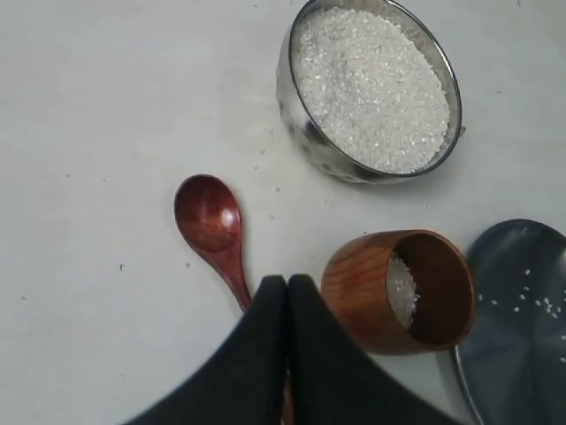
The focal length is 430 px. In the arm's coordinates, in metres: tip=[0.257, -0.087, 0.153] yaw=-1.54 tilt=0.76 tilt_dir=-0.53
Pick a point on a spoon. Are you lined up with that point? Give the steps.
Spoon: at (211, 227)
Going straight down, the gripper lands at: (161, 310)
Offset right in the image: about 0.026 m
Offset up in the image: about 0.050 m
Image right, in the arm's axes = (cos(yaw), sin(yaw)) = (cos(-1.54), sin(-1.54)) = (0.031, -1.000)
Image up, in the arm's axes = (-sin(yaw), cos(yaw)) = (1.000, 0.031)
Move = offset right * image right + offset up * image up = 0.026 * (0.031, -1.000) + 0.050 * (1.000, 0.031) = (0.051, -0.024) m
Goal = tip + move = (0.257, -0.087) + (0.051, -0.024) = (0.308, -0.111) m
Length of the move = sqrt(0.051^2 + (-0.024)^2) = 0.056 m
Lined up (within 0.02 m)? 0.056 >= 0.02, so no
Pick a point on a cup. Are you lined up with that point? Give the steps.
Cup: at (403, 290)
Going straight down, the gripper lands at: (161, 310)
Offset right in the image: about 0.154 m
Offset up in the image: about 0.013 m
Image right, in the arm's axes = (cos(yaw), sin(yaw)) = (cos(-1.54), sin(-1.54)) = (0.031, -1.000)
Image up, in the arm's axes = (-sin(yaw), cos(yaw)) = (1.000, 0.031)
Move = offset right * image right + offset up * image up = 0.154 * (0.031, -1.000) + 0.013 * (1.000, 0.031) = (0.018, -0.154) m
Goal = tip + move = (0.257, -0.087) + (0.018, -0.154) = (0.275, -0.241) m
Length of the move = sqrt(0.018^2 + (-0.154)^2) = 0.155 m
Lined up (within 0.02 m)? 0.155 >= 0.02, so no
